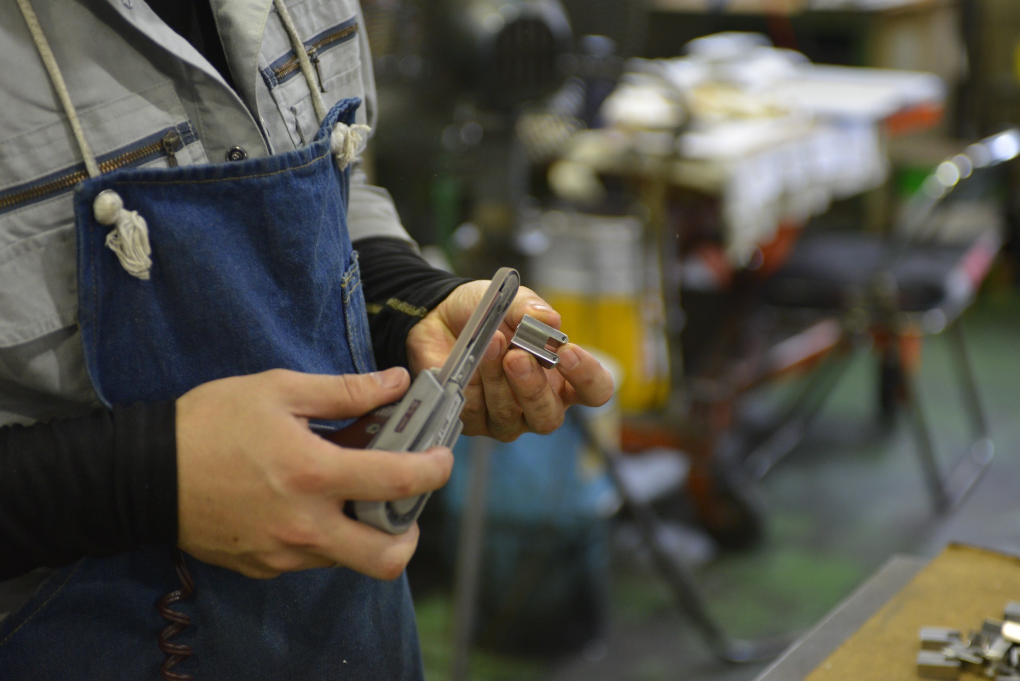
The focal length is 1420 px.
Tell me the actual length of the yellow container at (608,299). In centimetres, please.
35
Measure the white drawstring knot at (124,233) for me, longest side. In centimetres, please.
5
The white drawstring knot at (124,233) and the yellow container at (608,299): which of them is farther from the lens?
yellow container
